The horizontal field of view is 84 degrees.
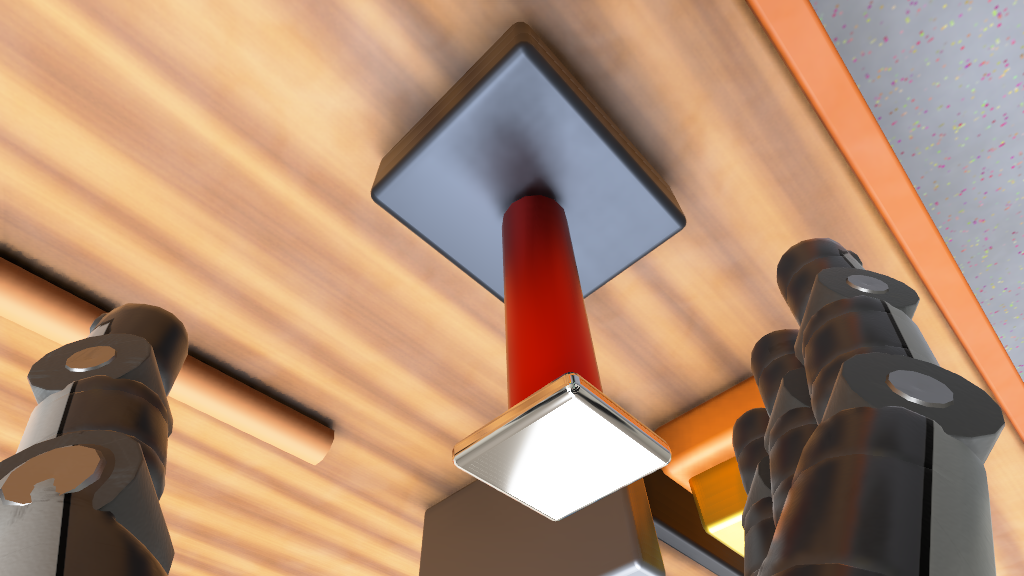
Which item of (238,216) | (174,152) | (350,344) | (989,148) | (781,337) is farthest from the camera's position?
(989,148)

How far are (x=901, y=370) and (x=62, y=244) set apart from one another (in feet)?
1.270

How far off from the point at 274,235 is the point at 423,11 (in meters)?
0.148

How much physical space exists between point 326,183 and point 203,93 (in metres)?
0.068

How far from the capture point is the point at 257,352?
0.371 metres

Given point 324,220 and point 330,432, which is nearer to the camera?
point 324,220

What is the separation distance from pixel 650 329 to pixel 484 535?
0.643ft

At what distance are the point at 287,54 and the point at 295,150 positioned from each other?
4.7 cm

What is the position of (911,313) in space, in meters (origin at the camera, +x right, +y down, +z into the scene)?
(0.067, 0.004, 0.095)

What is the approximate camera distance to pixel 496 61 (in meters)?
0.230

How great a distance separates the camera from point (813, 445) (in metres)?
0.069

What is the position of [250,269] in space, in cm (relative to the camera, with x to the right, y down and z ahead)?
(-15.2, -1.1, 33.0)

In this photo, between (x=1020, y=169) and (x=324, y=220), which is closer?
(x=324, y=220)

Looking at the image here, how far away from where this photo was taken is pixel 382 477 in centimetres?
46.1

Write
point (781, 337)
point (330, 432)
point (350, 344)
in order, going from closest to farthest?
point (781, 337) < point (350, 344) < point (330, 432)

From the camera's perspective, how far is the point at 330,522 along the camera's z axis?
0.500 m

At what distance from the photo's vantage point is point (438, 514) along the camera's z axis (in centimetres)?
47.1

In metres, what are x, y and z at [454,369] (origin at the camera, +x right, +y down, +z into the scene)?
(-0.039, 0.055, 0.387)

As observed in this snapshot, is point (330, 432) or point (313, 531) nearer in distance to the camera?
point (330, 432)

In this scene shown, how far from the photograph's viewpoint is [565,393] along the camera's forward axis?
0.141 meters

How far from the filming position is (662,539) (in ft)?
1.358

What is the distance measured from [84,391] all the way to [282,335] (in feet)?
0.903

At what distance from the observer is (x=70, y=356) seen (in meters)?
0.108
